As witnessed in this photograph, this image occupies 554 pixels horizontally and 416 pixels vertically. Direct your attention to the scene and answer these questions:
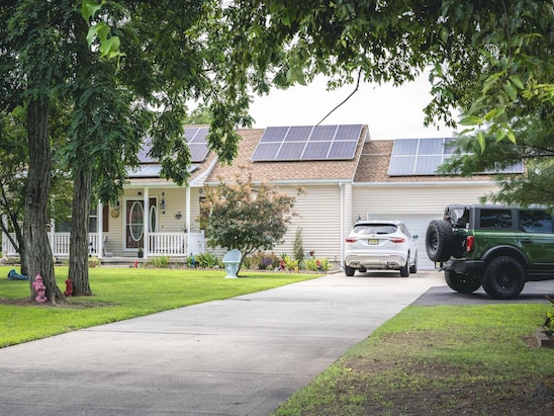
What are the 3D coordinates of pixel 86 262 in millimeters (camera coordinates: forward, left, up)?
(15368, 3999, -1146)

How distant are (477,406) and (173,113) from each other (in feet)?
39.3

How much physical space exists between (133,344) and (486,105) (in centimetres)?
653

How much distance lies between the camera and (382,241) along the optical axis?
22401 millimetres

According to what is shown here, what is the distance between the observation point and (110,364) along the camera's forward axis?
25.3 ft

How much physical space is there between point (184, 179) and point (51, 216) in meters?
6.77

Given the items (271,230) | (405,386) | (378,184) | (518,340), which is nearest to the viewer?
(405,386)

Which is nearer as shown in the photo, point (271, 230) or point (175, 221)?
point (271, 230)

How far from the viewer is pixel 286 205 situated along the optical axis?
23239mm

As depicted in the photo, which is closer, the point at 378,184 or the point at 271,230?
the point at 271,230

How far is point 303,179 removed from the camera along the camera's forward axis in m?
27.7

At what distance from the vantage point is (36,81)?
1154 cm

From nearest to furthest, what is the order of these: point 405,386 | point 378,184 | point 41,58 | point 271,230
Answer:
point 405,386 < point 41,58 < point 271,230 < point 378,184

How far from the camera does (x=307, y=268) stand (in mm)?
25804

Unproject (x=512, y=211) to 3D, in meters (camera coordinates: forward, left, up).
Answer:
(15.02, -4.79, -0.06)

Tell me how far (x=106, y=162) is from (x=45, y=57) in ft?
6.24

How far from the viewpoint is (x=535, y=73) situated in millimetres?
3731

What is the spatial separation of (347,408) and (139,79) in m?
9.49

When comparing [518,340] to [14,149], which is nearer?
[518,340]

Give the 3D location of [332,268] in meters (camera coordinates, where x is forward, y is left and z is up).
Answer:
(26.70, -2.00, -2.20)

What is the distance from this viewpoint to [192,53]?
12.9 meters

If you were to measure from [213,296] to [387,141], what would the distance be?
1957 centimetres

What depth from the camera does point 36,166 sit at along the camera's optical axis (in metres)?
13.6
